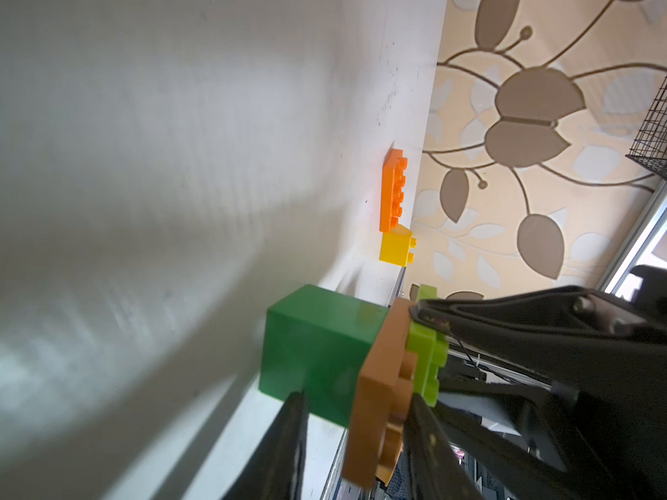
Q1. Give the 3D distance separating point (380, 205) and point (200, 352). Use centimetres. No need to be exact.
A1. around 19 cm

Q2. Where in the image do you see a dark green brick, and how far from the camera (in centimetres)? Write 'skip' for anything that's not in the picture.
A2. (315, 342), 10 cm

